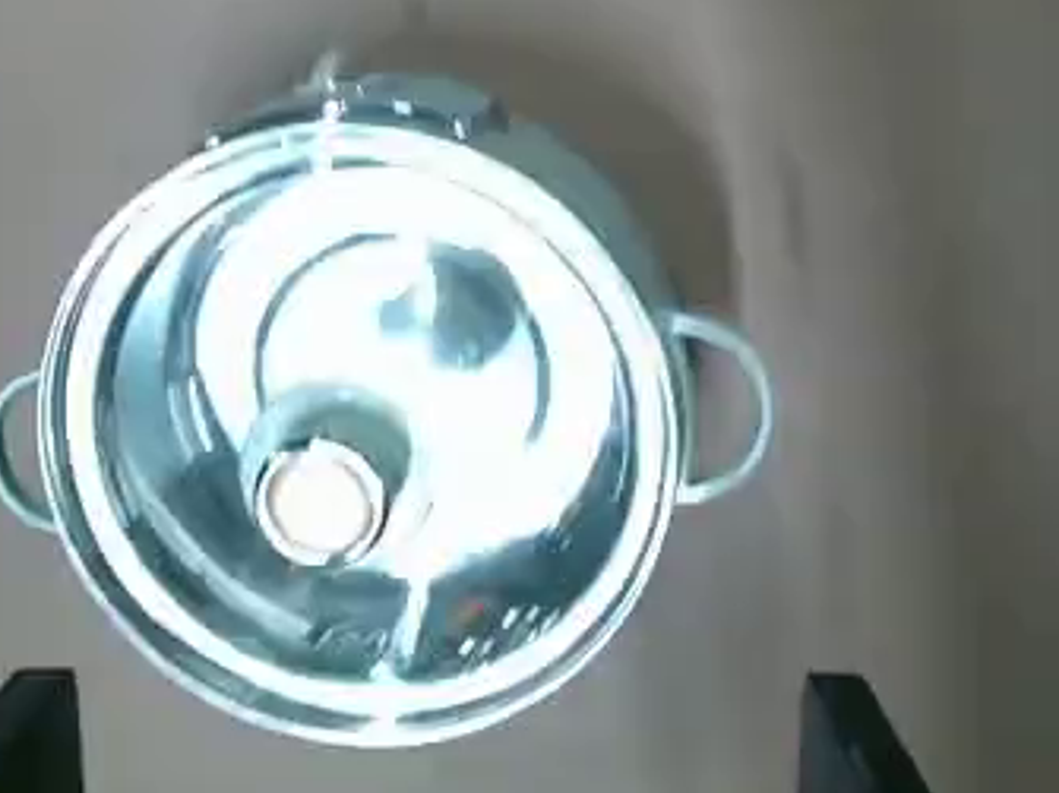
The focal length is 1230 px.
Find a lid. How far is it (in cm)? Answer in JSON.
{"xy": [358, 434], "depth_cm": 42.0}
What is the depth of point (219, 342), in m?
0.525
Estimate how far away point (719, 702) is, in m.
0.607
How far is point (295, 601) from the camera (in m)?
0.504
